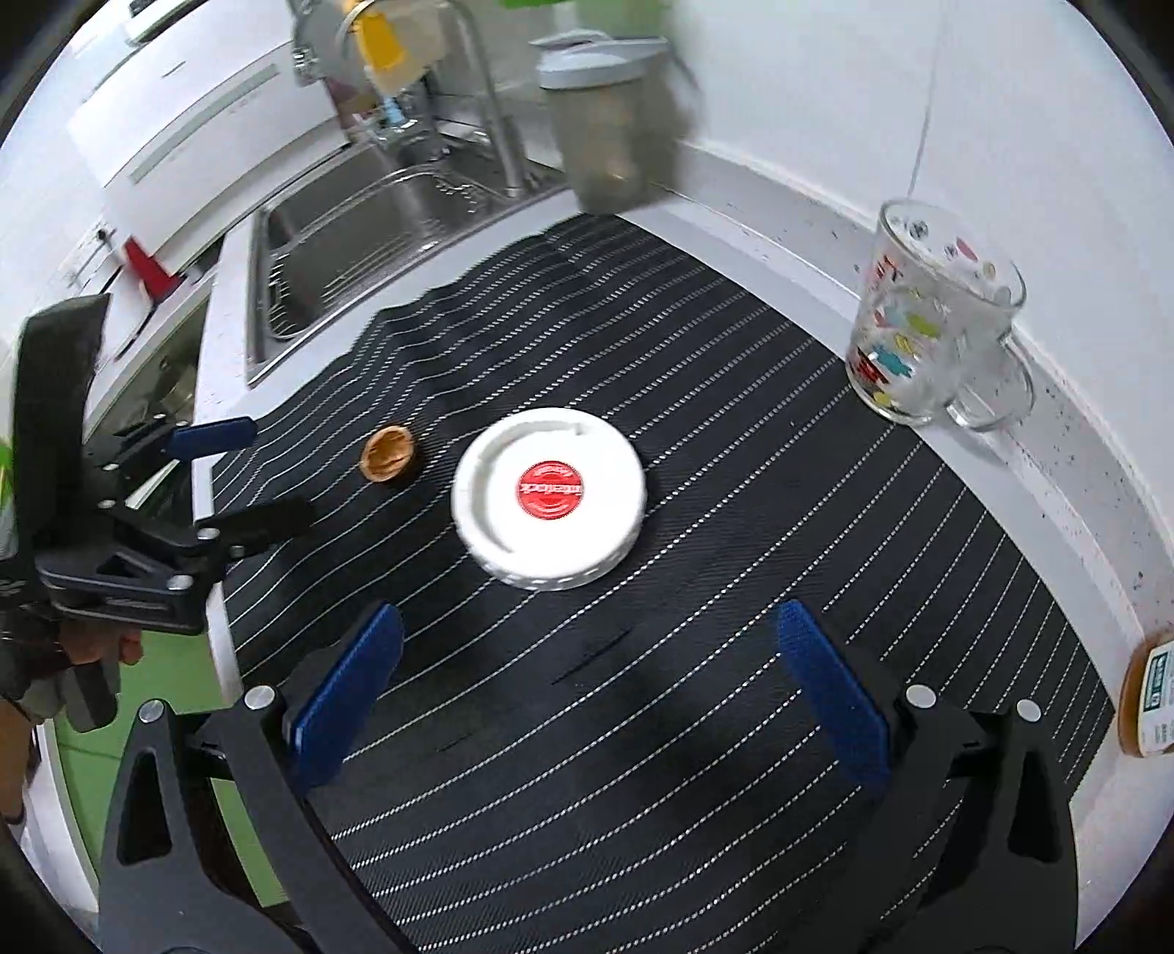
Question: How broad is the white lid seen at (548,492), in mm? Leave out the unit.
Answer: 94

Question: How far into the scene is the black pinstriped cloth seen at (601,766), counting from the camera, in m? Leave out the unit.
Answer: 0.171

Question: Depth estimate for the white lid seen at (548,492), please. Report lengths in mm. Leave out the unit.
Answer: 224

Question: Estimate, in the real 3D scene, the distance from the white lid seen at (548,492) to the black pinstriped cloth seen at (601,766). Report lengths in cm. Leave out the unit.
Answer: 13.5

